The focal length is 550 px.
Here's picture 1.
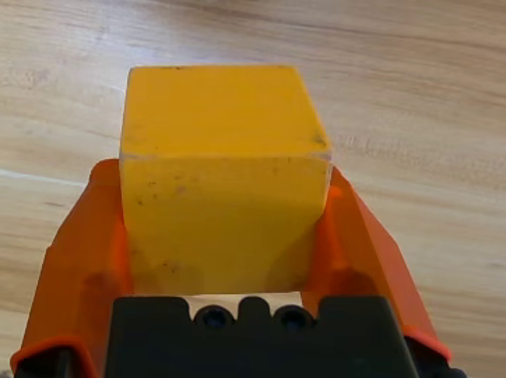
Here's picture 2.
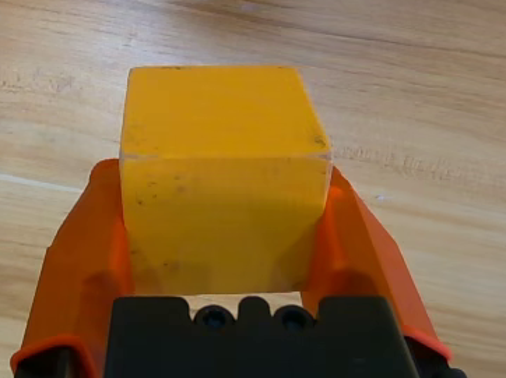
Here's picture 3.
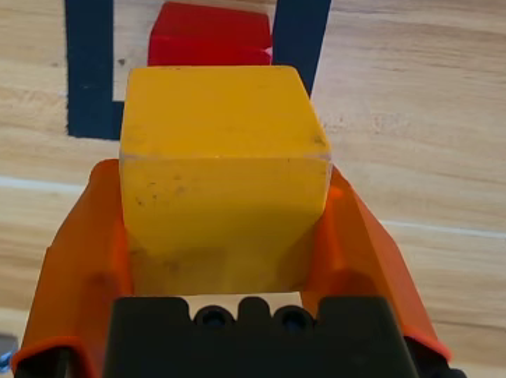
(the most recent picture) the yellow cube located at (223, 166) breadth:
4 cm.
